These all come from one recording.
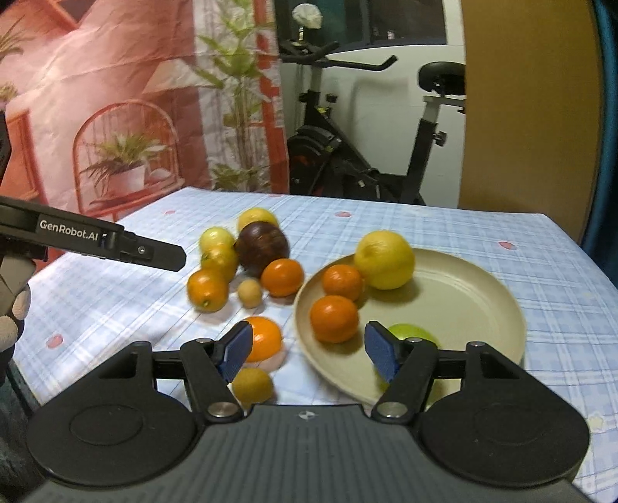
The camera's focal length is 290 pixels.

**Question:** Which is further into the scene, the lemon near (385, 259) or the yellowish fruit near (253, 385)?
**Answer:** lemon

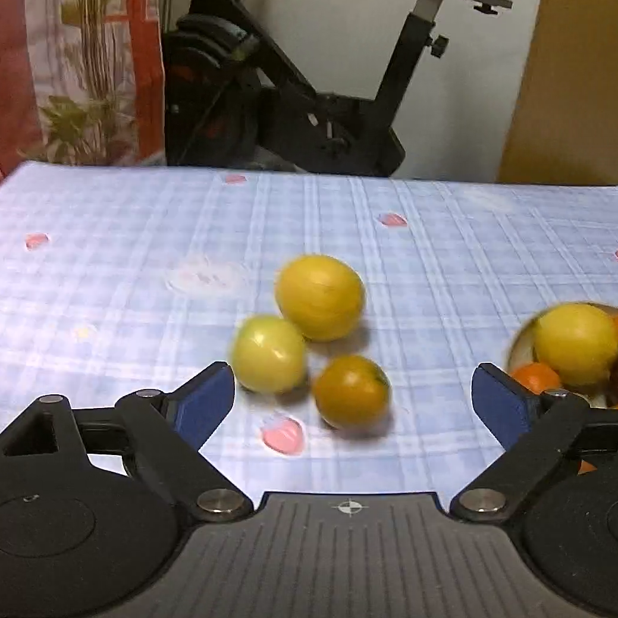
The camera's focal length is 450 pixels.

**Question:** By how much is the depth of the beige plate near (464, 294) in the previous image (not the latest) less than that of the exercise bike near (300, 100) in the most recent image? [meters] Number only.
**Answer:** 0.624

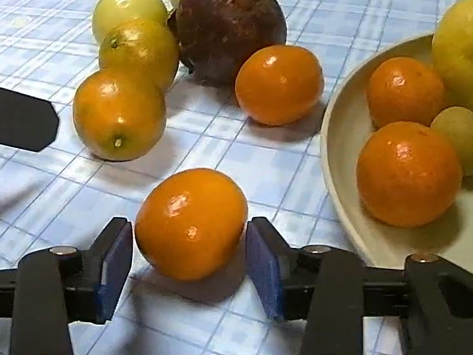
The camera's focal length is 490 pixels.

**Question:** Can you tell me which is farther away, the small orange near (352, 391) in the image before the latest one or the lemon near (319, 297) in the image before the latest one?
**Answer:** lemon

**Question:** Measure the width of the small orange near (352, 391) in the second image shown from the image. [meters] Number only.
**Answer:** 0.046

